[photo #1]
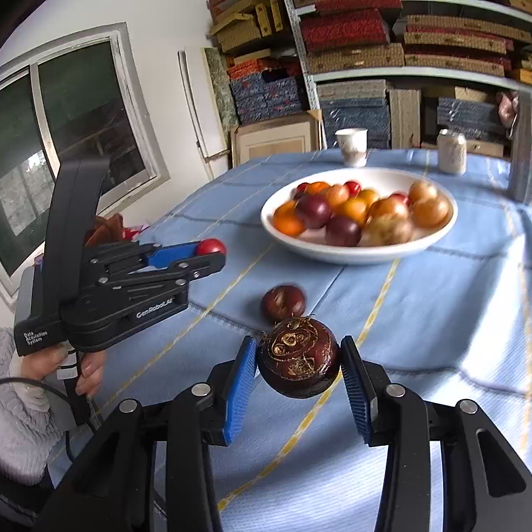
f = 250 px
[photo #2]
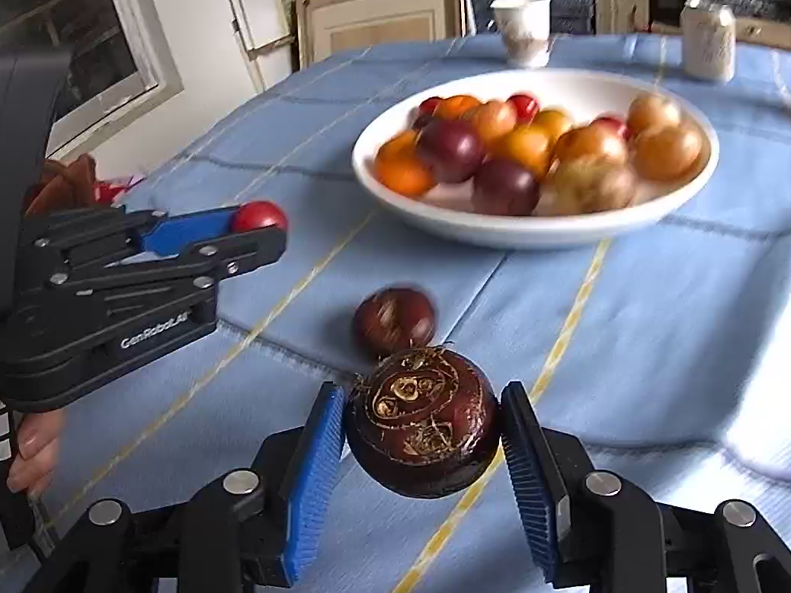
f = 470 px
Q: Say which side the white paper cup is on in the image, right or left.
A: Right.
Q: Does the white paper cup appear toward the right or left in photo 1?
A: Right.
